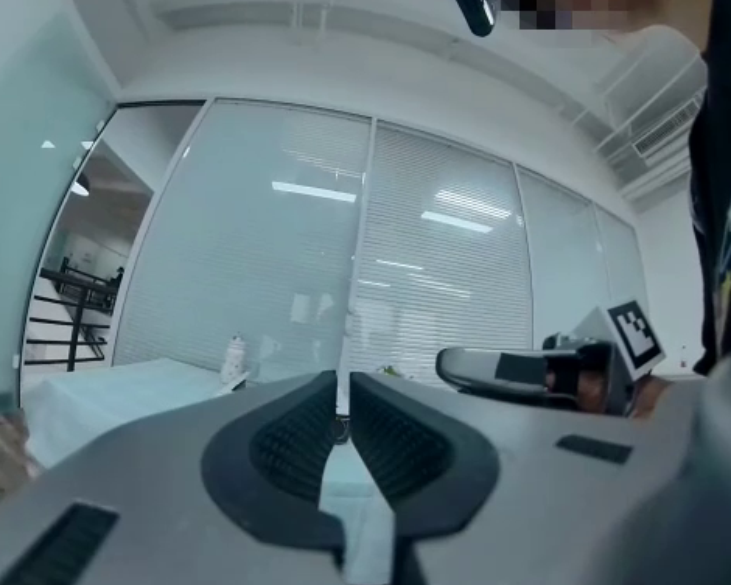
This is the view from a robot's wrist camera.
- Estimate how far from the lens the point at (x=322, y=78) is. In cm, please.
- Approximately 123.5 cm
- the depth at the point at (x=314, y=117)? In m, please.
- Approximately 1.197 m
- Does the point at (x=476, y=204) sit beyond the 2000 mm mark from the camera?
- Nope
